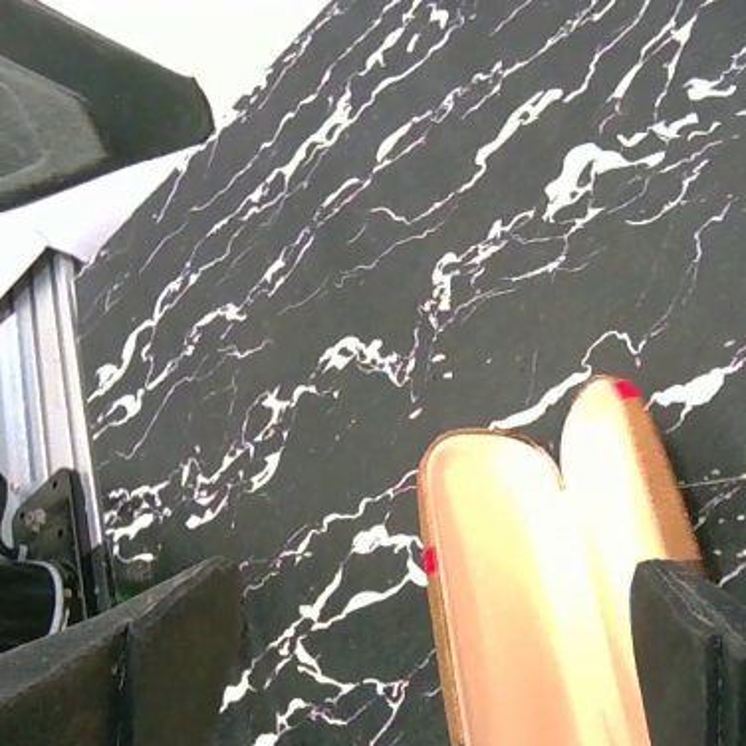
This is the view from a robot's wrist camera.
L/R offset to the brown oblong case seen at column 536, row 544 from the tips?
3.3 cm right.

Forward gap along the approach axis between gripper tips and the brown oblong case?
Around 9.5 cm forward.

